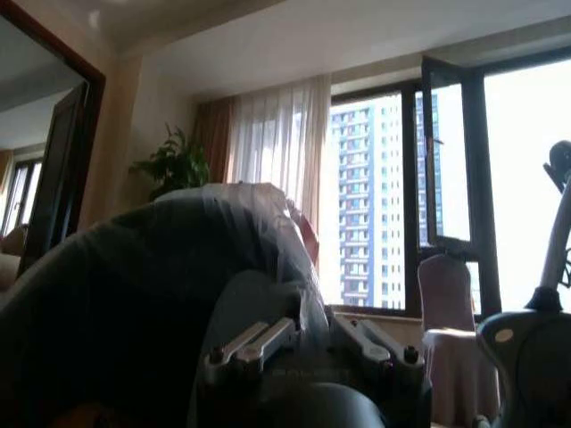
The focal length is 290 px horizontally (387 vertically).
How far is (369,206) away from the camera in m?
2.909

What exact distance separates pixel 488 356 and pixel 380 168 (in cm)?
169.4

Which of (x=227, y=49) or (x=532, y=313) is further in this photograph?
(x=227, y=49)

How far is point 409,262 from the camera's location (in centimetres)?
265.3

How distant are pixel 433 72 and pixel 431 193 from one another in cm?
89.8

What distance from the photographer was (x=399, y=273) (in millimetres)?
2680

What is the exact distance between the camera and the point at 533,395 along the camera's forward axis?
1.405 m

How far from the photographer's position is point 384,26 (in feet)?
7.953

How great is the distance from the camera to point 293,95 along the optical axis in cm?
327.1

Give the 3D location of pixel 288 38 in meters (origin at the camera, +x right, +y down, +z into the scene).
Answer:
(0.004, -1.224, 2.604)

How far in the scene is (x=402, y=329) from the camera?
94.48 inches

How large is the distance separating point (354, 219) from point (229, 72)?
174.9 centimetres

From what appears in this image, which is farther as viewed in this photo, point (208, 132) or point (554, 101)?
point (208, 132)

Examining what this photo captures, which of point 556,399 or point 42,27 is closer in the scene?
point 556,399

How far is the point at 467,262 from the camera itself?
2481mm

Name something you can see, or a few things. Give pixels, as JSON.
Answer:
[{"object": "bin", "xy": [133, 293]}]

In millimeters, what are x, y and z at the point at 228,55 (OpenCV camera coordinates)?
(-584, -1212, 2844)

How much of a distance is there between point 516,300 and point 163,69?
362.5 cm
